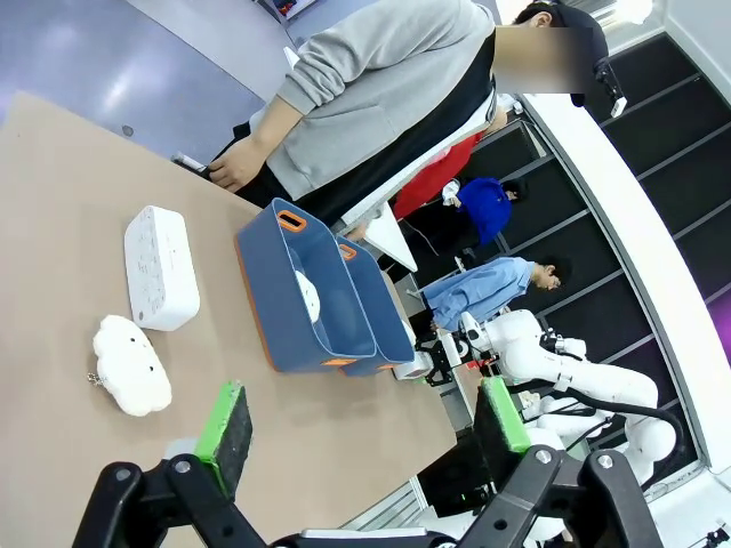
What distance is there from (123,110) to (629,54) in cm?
537.2

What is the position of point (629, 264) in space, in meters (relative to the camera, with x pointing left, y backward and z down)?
(-2.781, -3.741, -0.167)

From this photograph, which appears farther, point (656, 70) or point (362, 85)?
point (656, 70)

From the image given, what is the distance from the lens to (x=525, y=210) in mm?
4409

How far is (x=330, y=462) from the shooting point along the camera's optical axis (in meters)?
0.60

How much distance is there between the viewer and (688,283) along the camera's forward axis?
3.38 meters

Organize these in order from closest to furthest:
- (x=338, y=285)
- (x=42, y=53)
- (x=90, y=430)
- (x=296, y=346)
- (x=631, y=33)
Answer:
(x=90, y=430) < (x=296, y=346) < (x=338, y=285) < (x=42, y=53) < (x=631, y=33)

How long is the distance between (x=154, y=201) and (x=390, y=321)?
57.6cm

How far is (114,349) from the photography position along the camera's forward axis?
32.9 centimetres

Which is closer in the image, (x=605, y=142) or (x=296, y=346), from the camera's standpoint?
(x=296, y=346)

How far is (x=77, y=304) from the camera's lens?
13.62 inches

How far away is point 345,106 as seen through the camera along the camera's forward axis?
768 mm

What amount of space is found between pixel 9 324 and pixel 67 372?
2.84 inches

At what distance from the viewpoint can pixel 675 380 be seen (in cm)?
336.0

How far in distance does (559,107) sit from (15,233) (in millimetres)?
5155

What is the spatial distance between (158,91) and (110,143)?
208.0cm

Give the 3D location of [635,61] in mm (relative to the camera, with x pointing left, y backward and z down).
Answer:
(-3344, -3826, -2710)

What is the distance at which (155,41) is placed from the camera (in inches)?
89.37

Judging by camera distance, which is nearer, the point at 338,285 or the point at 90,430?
the point at 90,430

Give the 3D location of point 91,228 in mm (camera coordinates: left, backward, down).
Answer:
(312, -400, -59)

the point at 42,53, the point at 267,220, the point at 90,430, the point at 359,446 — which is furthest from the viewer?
the point at 42,53

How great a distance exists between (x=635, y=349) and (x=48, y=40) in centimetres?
533.0

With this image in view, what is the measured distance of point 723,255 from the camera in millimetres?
3199
